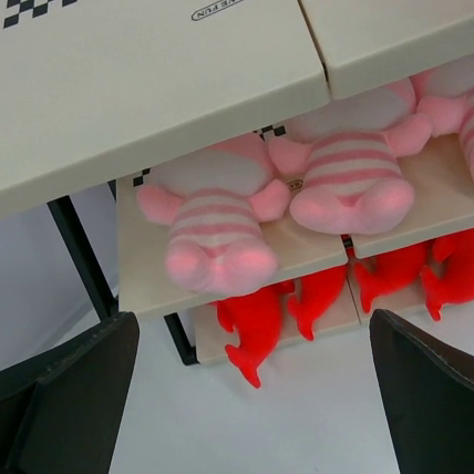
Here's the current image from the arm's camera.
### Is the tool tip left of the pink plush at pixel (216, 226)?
no

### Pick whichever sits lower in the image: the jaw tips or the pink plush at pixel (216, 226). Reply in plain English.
The jaw tips are lower in the image.

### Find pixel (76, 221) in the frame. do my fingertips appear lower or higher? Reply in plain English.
The fingertips are lower in the frame.

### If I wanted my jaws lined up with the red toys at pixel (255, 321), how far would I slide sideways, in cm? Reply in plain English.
0.4 centimetres to the right, roughly.

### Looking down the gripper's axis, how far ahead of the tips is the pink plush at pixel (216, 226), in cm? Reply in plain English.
Something like 17.7 centimetres.

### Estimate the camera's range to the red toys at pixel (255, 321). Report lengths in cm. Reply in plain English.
55.1 centimetres.

